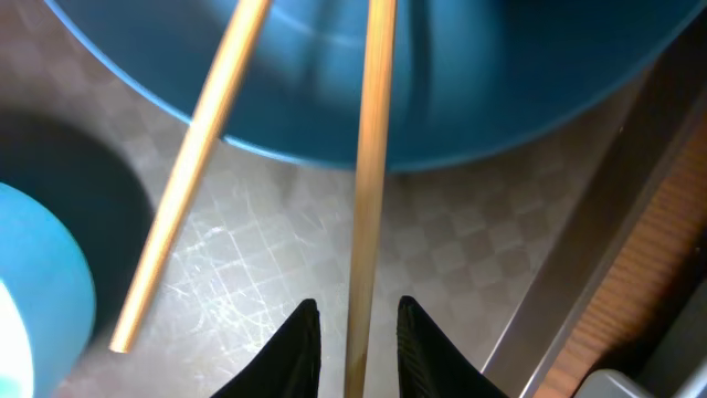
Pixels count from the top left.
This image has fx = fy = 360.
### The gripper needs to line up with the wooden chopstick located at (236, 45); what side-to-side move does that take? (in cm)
2.8 to the left

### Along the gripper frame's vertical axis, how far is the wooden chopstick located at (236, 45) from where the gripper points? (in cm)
6.8 up

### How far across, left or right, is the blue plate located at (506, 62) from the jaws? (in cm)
5.1 to the right

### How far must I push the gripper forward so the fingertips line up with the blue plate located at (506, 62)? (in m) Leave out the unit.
0.054

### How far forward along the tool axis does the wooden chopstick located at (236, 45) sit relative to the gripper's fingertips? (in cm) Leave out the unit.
2.3

